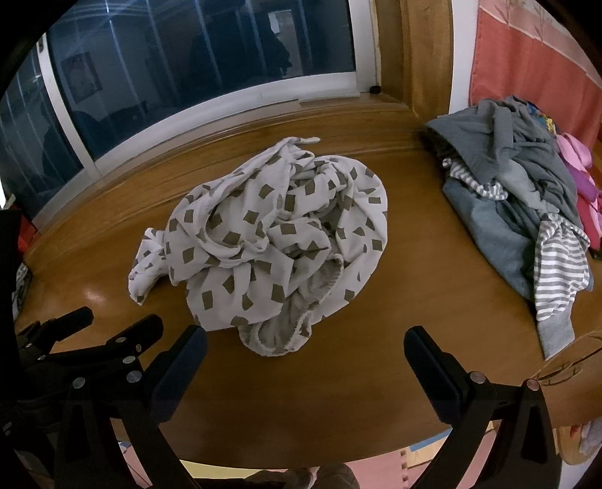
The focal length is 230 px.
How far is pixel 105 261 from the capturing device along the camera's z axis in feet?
1.081

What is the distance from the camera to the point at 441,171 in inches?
12.55

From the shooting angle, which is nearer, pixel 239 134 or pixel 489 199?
pixel 489 199

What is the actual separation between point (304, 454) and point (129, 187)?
498 millimetres

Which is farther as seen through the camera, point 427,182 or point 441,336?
point 427,182

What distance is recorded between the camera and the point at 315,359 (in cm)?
19.5

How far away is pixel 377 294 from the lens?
22.1 cm

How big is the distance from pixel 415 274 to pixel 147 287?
32.7cm

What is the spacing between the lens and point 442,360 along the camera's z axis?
0.074 meters

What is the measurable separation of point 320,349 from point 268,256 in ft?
0.320

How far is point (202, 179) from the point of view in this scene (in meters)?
0.373

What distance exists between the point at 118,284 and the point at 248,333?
27.4 cm

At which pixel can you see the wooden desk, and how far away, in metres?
(395, 301), 0.214 metres

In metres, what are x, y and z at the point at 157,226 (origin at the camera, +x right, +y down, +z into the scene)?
(-0.251, -0.053, 0.346)

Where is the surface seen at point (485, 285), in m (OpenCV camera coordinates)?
(0.208, 0.032, 0.200)

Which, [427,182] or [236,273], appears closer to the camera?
[236,273]

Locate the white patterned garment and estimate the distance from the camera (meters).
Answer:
(271, 240), 0.179 meters

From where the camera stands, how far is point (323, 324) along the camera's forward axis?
0.213 meters

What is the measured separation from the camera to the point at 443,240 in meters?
0.244
